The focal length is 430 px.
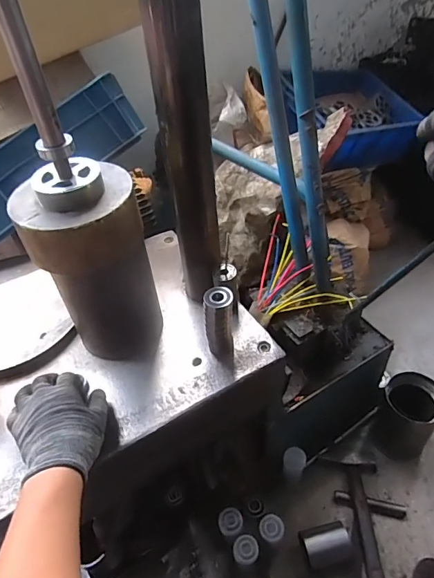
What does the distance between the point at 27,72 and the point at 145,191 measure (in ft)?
1.815

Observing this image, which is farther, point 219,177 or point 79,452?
point 219,177

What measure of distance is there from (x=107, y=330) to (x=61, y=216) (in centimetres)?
19.5

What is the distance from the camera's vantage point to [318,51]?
1.311 meters

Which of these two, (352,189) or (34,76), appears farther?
(352,189)

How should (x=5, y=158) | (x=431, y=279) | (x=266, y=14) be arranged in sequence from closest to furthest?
(x=266, y=14) → (x=5, y=158) → (x=431, y=279)

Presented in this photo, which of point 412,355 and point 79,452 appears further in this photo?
point 412,355

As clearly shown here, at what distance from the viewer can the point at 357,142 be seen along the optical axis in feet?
3.767

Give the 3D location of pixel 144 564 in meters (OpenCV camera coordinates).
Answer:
(-0.141, 0.540, 0.829)

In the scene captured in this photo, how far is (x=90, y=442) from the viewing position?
49.1 cm

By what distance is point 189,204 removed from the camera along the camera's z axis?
1.948ft

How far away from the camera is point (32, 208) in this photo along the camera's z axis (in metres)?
0.498

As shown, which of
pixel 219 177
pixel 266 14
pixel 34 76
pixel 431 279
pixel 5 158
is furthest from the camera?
pixel 431 279

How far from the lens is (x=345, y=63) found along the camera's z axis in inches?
54.75

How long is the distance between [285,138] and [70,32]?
0.418 metres

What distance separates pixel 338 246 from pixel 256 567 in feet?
2.601

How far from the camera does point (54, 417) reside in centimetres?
50.2

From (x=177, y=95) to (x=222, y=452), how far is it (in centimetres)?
67.4

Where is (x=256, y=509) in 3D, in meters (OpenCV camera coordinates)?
(0.081, 0.456, 0.877)

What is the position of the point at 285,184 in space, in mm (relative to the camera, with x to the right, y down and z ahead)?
(110, -169, 689)

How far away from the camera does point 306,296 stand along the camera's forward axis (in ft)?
2.477

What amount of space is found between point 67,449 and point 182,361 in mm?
215

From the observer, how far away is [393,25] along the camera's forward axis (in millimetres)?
1405
